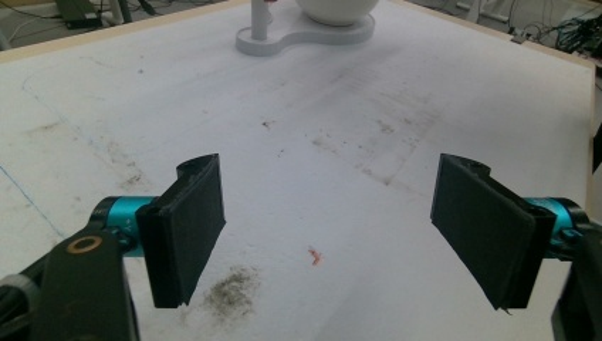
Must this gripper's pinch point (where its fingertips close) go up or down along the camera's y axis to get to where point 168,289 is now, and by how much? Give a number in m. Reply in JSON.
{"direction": "down", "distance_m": 0.021}

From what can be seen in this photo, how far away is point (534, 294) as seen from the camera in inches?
7.67

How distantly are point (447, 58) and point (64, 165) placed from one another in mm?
476

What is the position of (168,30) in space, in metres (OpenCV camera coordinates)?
(-0.175, -0.185, 0.404)

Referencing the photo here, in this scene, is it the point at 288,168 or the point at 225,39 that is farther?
the point at 225,39

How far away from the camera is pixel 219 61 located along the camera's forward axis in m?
0.359

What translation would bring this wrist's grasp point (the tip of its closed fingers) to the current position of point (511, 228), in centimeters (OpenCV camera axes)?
(4.1, 0.6, -4.0)

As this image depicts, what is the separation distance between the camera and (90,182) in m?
0.214

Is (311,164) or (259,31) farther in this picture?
(259,31)

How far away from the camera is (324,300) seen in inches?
6.92

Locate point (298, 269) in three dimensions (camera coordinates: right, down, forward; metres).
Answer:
(-0.001, 0.060, 0.187)

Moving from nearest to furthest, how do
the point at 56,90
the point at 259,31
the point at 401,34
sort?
the point at 56,90 < the point at 259,31 < the point at 401,34

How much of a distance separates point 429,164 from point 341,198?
3.83 inches

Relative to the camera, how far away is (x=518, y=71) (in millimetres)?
452

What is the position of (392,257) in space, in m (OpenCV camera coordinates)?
(0.060, 0.057, 0.201)

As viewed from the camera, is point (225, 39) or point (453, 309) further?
point (225, 39)

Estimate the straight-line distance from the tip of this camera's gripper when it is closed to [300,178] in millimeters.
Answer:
128

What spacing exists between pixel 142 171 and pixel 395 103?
26.0cm

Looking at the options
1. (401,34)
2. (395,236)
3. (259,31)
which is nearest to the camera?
(395,236)

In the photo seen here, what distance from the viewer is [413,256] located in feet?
0.668

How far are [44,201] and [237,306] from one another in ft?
0.482

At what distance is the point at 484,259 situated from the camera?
0.268 ft

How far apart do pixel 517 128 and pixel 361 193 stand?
0.225m

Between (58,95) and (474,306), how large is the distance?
0.371m

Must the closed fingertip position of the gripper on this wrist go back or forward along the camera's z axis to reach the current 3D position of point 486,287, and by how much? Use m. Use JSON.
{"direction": "back", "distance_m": 0.032}

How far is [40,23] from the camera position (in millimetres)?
1703

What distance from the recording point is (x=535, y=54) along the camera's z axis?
0.517 metres
